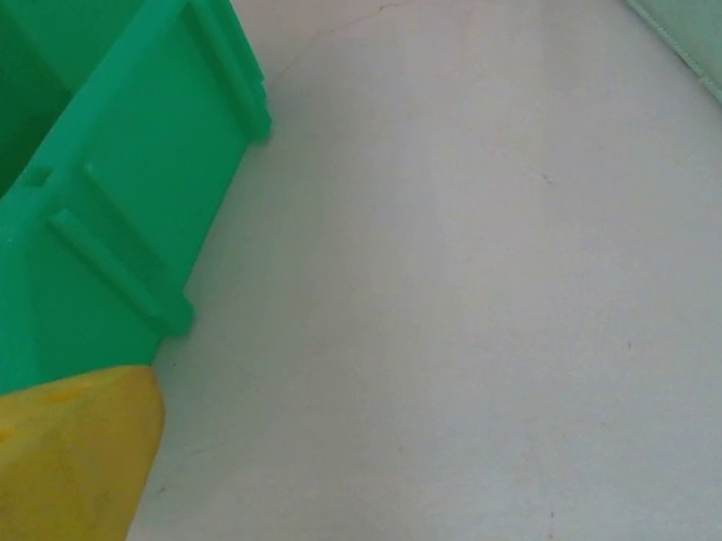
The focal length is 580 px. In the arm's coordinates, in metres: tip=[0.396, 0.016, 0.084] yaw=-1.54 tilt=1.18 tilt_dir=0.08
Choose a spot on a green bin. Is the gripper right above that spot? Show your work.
Green bin: at (119, 109)
Spot straight below the gripper: (478, 502)
Error right in the image ≈ -0.088 m
Error up in the image ≈ 0.083 m
Image right, in the arm's axes = (cos(yaw), sin(yaw)) = (cos(-1.54), sin(-1.54)) = (0.031, -1.000)
Image up, in the arm's axes = (-sin(yaw), cos(yaw)) = (1.000, 0.031)
Move = error right · image right + error up · image up = -0.088 · (0.031, -1.000) + 0.083 · (1.000, 0.031) = (0.080, 0.091) m
New position = tip + move = (0.396, 0.016) + (0.080, 0.091) = (0.476, 0.107) m
Length of the move = √(0.080² + 0.091²) = 0.121 m
Lined up (within 0.02 m)? 0.121 ≥ 0.02, so no
